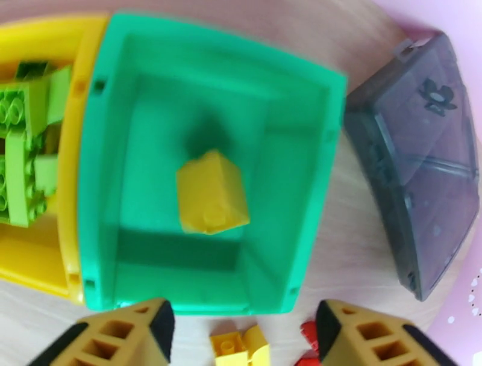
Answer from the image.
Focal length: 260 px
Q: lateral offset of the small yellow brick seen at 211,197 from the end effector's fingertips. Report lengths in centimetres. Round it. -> It's 2 cm to the left.
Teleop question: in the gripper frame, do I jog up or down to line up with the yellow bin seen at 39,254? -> Shift down.
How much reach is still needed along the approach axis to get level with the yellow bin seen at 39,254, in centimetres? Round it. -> The yellow bin seen at 39,254 is 4 cm ahead.
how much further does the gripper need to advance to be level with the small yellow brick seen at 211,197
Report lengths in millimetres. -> 57 mm forward.
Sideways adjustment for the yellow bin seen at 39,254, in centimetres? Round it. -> 16 cm to the left or so.
